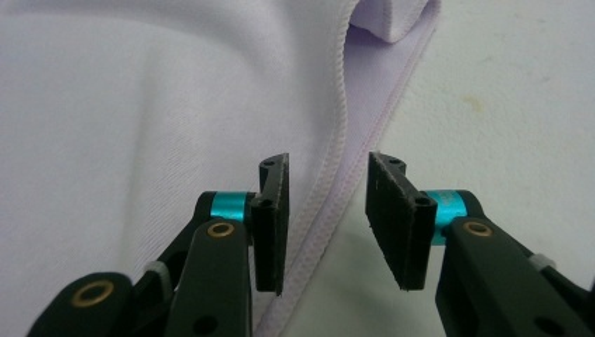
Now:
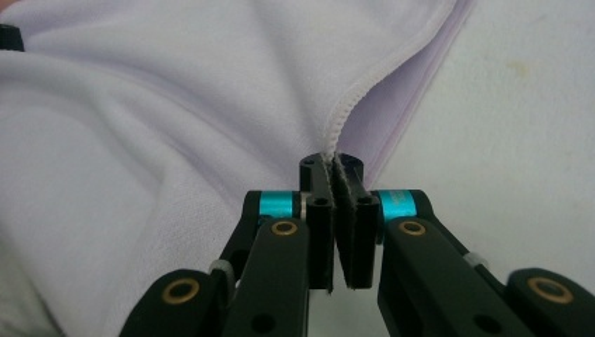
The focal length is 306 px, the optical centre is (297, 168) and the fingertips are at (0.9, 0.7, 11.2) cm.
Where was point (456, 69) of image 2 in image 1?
[417, 100]
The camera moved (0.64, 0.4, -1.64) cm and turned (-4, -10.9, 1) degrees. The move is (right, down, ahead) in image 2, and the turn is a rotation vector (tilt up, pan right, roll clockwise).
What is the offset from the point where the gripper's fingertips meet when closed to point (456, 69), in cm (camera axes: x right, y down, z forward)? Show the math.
Match in image 1: (417, 100)
Lens distortion: small
Without the rotation = (417, 100) rotated by (4, 10.9, -1) degrees = (492, 66)
Disparity in x = 492 - 456 = 36 px
Pixels from centre = 492 - 297 = 195 px
Depth = (focal length · move right - pixels from centre · move ahead) / disparity = (306 · 0.64 - 195 · (-1.64)) / 36 = (195.84 - (-319.8)) / 36 = 515.64 / 36 = 14.3 cm
Right of the camera = (x - centre x) · depth / focal length = (456 - 297) · 14.3 / 306 = 7.4 cm
Down from the camera = (y - centre y) · depth / focal length = (69 - 168) · 14.3 / 306 = -4.6 cm
From the fingertips = (right, down, depth) - fingertips = (7.4, -4.6, 14.3) - (0.9, 0.7, 11.2) = (6.5, -5.3, 3.1) cm
Is that point where the fingertips would close? no
